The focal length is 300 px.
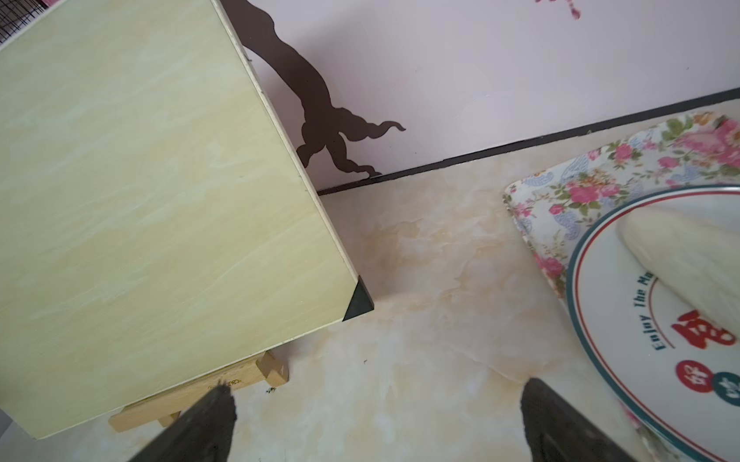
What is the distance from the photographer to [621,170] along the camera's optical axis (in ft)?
0.994

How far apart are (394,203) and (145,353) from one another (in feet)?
1.060

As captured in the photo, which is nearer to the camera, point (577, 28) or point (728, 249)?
point (728, 249)

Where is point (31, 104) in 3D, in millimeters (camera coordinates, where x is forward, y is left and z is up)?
(216, 240, 83)

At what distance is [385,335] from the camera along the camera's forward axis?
309 millimetres

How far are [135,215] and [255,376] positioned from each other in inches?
6.68

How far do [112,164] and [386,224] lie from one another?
0.941ft

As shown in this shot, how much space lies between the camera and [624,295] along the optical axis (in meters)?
0.227

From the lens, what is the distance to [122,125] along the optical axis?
217mm

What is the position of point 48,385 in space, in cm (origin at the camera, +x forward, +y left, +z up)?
(30.5, 32.3, -14.6)

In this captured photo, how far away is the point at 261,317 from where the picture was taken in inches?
10.37

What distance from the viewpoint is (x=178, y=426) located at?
0.076 metres

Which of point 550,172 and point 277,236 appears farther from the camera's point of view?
point 550,172

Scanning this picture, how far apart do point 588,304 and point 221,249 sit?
299 millimetres

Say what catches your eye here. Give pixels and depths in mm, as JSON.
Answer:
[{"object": "tray", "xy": [560, 192], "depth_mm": 319}, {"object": "plate", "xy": [697, 206], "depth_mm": 228}]

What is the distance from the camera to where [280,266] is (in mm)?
244

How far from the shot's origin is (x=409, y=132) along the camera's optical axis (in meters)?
0.458

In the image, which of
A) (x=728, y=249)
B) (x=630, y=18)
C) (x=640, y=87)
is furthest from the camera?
(x=640, y=87)
